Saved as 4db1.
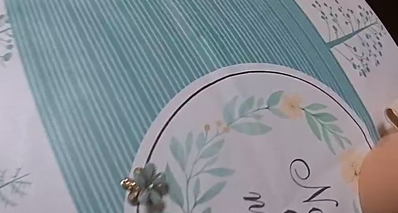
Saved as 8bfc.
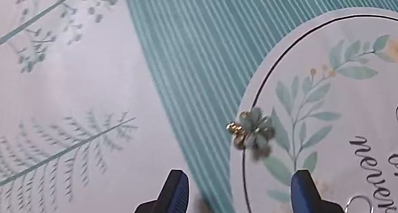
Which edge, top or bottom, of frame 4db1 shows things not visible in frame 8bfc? top
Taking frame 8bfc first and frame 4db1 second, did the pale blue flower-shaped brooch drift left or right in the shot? left
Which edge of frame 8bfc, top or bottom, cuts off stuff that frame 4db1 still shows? top
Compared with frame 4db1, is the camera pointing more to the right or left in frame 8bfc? left
